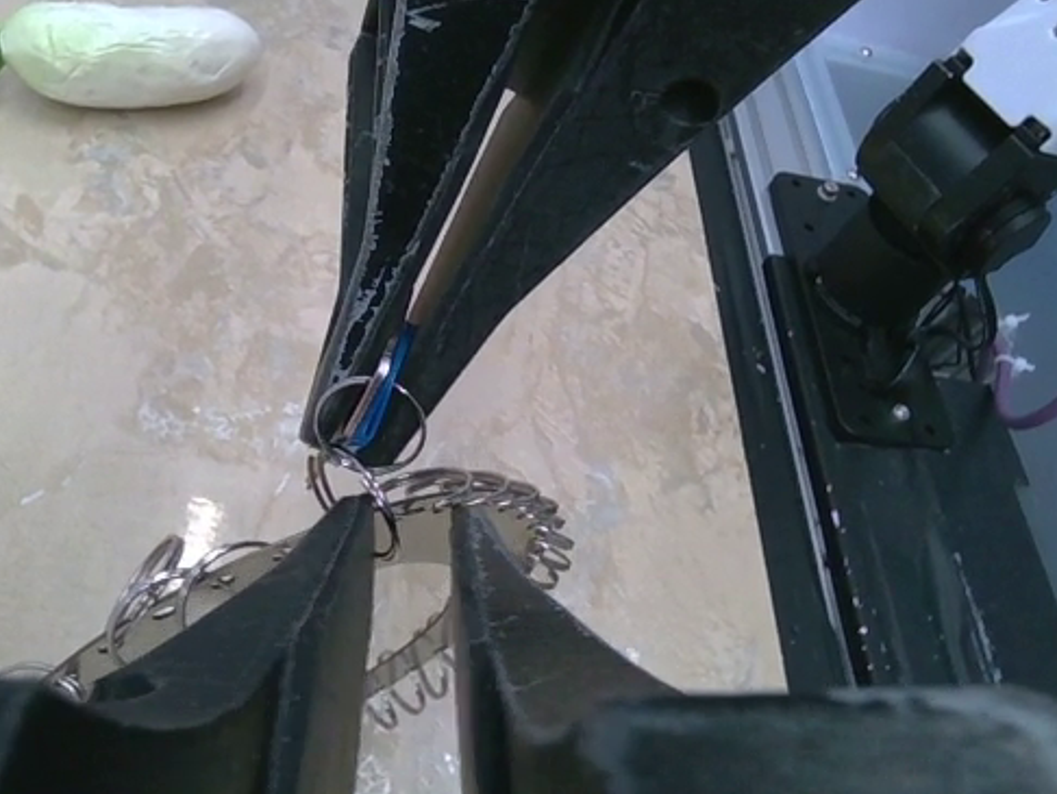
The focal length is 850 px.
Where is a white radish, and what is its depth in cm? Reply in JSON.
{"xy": [88, 55], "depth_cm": 42.4}
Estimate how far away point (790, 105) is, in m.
0.615
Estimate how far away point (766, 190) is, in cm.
55.4
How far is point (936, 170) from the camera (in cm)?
39.5
